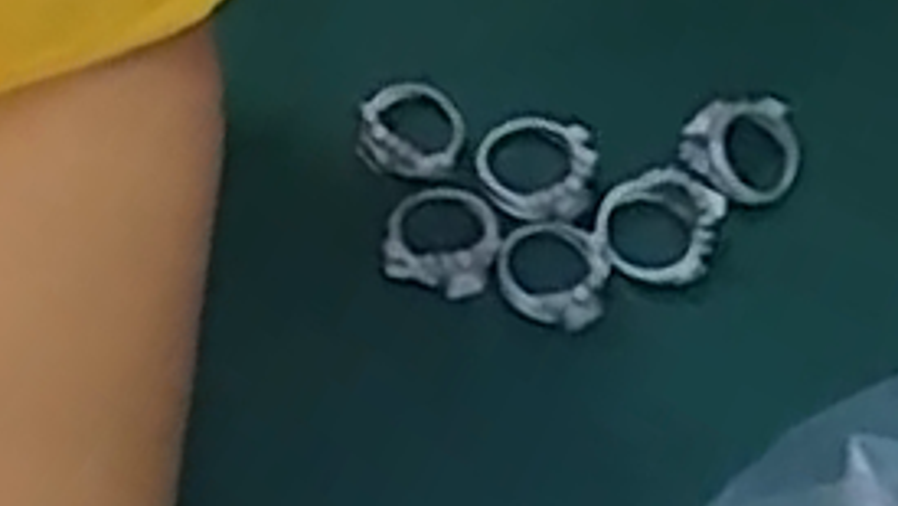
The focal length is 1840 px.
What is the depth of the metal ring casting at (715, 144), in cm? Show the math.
Edge pixels: (678, 151), (801, 151)
Real size ~ 2.5 cm
Size in pixels = 801 - 678 = 123 px
Distance = focal length * real size / size in pixels = 1840 * 2.5 / 123 = 37.4 cm
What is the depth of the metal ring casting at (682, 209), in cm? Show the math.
Edge pixels: (593, 215), (726, 214)
Real size ~ 2.6 cm
Size in pixels = sqrt((726 - 593)**2 + (215 - 214)**2) = 133 px
Distance = focal length * real size / size in pixels = 1840 * 2.6 / 133 = 36.0 cm
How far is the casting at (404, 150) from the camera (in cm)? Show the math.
Edge pixels: (357, 130), (465, 130)
Real size ~ 2.2 cm
Size in pixels = 465 - 357 = 108 px
Distance = focal length * real size / size in pixels = 1840 * 2.2 / 108 = 37.5 cm
